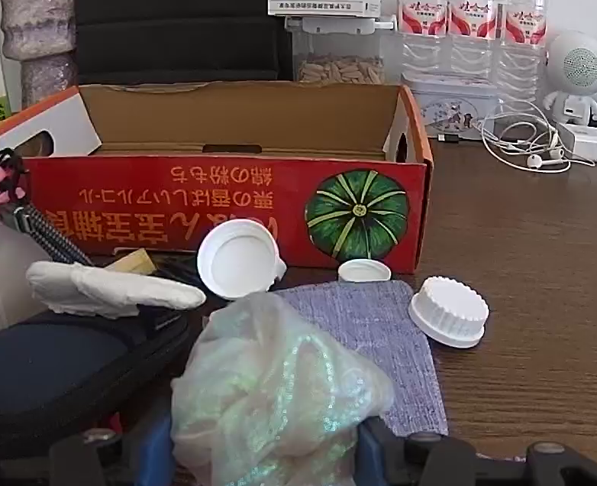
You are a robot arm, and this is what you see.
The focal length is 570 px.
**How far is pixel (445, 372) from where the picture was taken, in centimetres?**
26.0

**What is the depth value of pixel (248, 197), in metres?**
0.327

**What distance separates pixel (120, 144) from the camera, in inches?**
22.1

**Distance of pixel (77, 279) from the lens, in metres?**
0.197

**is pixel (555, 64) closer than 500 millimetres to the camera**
No

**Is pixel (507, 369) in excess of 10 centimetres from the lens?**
Yes

